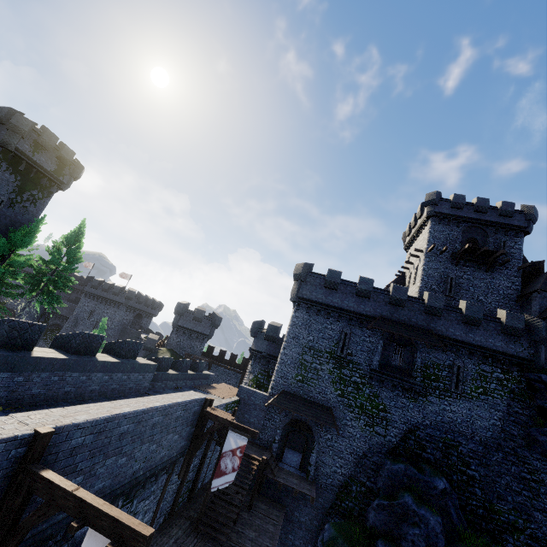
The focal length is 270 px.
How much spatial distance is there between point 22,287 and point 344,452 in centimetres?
3147

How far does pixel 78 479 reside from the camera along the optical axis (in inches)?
302

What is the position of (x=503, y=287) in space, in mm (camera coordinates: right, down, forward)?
(24858, 1522, 29516)

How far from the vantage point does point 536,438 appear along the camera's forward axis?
2005 cm

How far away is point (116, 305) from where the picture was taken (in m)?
51.4

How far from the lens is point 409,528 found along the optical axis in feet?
54.9

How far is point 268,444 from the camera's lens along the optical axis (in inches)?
906

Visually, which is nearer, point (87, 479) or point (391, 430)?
point (87, 479)

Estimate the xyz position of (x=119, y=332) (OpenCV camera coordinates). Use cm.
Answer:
(-2864, 1087, 5078)

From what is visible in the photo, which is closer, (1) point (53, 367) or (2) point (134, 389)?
(1) point (53, 367)

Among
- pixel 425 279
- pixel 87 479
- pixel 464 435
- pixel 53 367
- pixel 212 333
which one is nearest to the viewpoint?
pixel 87 479

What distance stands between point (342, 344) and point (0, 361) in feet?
72.8

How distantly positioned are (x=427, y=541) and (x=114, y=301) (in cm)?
5345

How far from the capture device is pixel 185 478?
16062 millimetres

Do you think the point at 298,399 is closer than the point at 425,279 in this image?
Yes

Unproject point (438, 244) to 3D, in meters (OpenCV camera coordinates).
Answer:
(19.38, -3.37, 32.22)

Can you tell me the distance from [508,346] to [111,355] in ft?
94.8

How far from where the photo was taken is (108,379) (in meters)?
12.9

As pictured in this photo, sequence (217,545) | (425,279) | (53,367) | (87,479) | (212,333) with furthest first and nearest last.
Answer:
(212,333), (425,279), (217,545), (53,367), (87,479)

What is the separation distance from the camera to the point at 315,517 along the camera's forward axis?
20750mm

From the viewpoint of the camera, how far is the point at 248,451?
20.7m

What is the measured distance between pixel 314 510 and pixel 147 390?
52.6 ft

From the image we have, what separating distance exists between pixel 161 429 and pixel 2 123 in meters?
34.4
